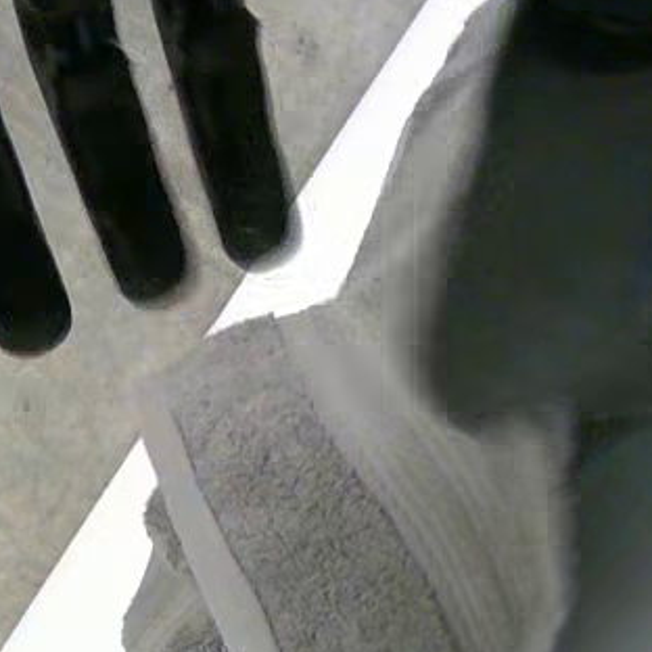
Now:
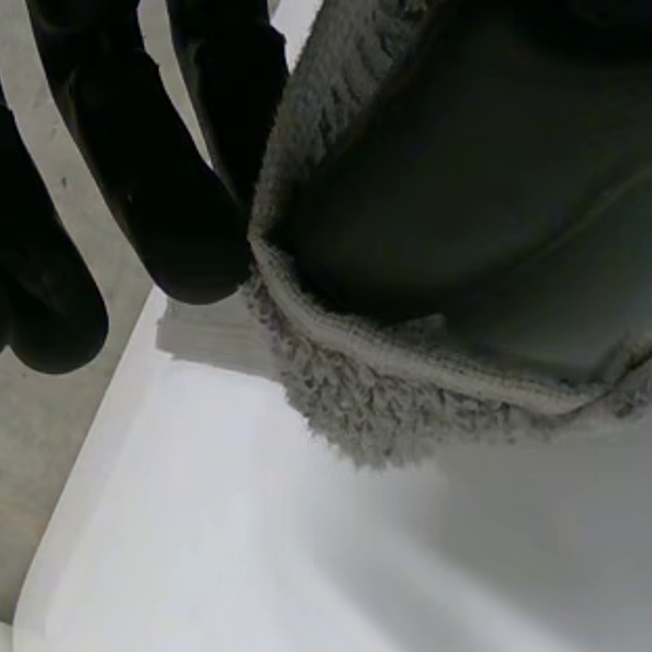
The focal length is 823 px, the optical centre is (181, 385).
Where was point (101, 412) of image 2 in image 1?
[23, 623]
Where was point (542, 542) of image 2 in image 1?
out of view
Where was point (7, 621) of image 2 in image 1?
out of view
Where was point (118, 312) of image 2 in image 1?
[55, 529]
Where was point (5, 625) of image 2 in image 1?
out of view
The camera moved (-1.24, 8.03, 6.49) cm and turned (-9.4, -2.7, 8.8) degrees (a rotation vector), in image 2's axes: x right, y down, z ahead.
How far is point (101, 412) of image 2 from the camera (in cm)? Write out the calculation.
Same point in image 1: (23, 623)
Lens distortion: small
Without the rotation = (23, 623) rotated by (9.4, 2.7, -8.8) degrees = (94, 499)
Disparity in y = 499 - 412 = 87 px
Pixels from centre = 499 - 385 = 114 px
Depth = (focal length * move down - pixels from centre * move ahead) / disparity = (823 * 8.03 - 114 * 6.49) / 87 = (6608.69 - 739.86) / 87 = 5868.83 / 87 = 67.5 cm
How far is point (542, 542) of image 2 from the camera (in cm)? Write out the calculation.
Same point in image 1: out of view, so can't triangulate
Depth by eye: about 15.6 cm
